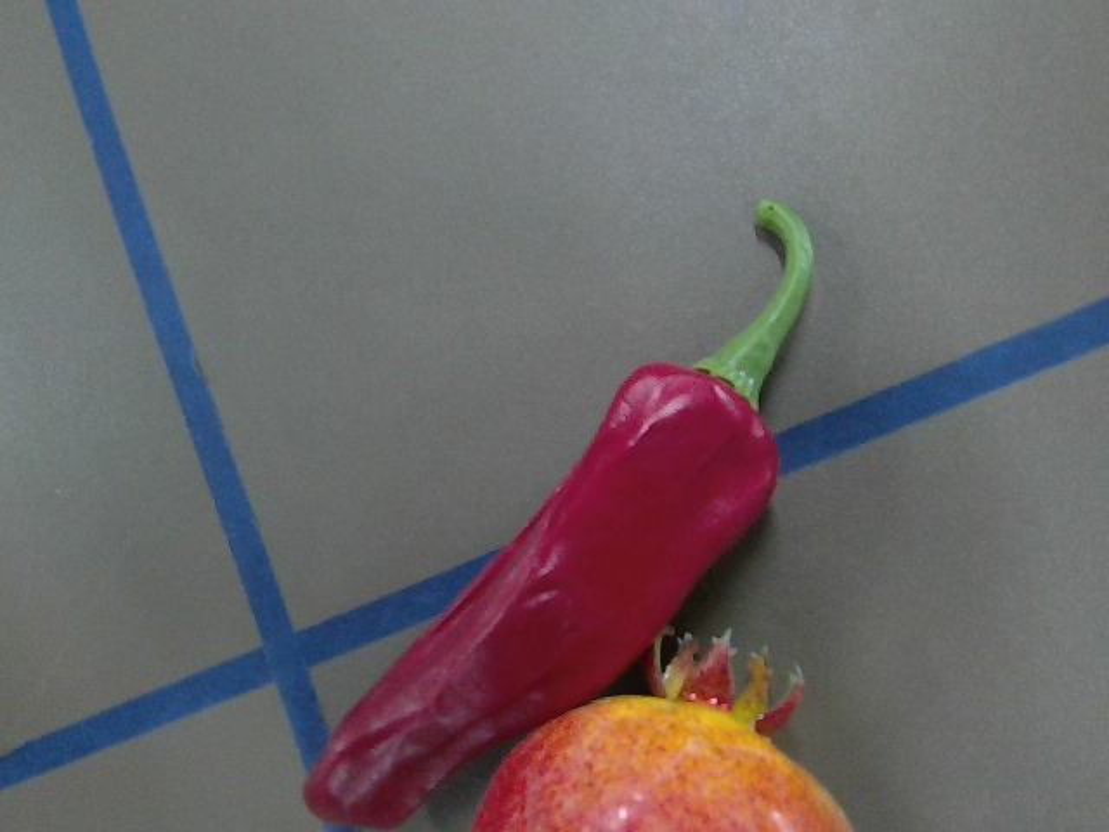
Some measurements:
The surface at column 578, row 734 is 0.05 m above the work surface.
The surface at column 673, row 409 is 0.03 m above the work surface.
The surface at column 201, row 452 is 0.00 m above the work surface.
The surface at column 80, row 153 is 0.00 m above the work surface.
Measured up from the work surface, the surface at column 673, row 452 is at 0.03 m.
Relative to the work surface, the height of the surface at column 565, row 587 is 0.04 m.
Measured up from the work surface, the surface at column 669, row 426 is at 0.03 m.
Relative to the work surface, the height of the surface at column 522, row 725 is 0.03 m.
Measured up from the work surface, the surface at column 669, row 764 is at 0.06 m.
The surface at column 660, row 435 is 0.03 m above the work surface.
